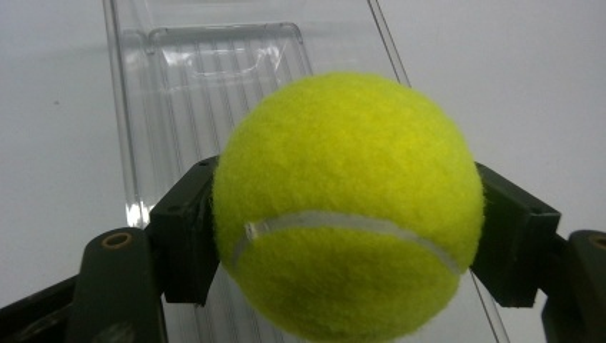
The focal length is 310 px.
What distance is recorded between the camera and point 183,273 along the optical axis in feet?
0.233

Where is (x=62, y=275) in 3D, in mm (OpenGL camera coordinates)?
(-112, -48, -142)

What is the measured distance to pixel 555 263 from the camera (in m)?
0.069

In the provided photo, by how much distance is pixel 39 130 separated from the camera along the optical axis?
6.23 inches

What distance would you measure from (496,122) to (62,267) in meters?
0.277

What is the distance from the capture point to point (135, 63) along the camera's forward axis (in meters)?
0.179

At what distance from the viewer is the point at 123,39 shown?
181 mm

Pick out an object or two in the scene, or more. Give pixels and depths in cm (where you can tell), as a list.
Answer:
- tray [177, 93]: 17.9 cm
- tennis ball [346, 207]

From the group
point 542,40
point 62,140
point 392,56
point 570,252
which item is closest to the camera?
point 570,252

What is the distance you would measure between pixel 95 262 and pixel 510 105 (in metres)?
0.270

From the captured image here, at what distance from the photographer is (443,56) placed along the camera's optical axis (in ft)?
0.759

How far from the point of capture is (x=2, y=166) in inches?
5.92

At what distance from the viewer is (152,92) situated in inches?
6.91

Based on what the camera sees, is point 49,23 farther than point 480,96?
No

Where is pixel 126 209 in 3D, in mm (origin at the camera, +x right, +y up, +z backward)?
(-89, -19, -155)

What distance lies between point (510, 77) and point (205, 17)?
23.1 cm

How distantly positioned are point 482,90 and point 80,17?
10.62 inches

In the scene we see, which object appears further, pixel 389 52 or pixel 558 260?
pixel 389 52
